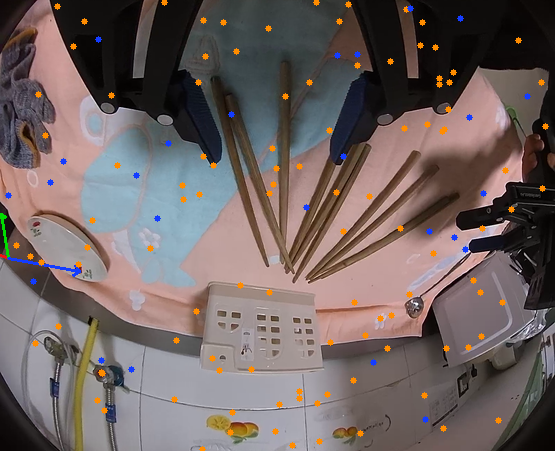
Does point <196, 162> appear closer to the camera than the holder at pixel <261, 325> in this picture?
yes
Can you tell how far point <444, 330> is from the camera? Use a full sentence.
The photo places point <444, 330> at a depth of 41.2 cm.
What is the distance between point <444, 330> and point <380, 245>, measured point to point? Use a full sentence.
From point <444, 330> to point <380, 245> it is 47.9 cm.
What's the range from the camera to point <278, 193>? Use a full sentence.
From where the picture was taken, point <278, 193> is about 20.2 cm away.
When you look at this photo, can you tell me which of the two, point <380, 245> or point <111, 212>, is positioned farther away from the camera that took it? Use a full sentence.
Between point <380, 245> and point <111, 212>, the object deeper in the scene is point <380, 245>.
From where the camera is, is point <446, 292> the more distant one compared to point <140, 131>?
yes
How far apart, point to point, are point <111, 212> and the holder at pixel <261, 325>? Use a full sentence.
In the real scene, point <111, 212> and the holder at pixel <261, 325> are separated by 26.5 cm, point to point.
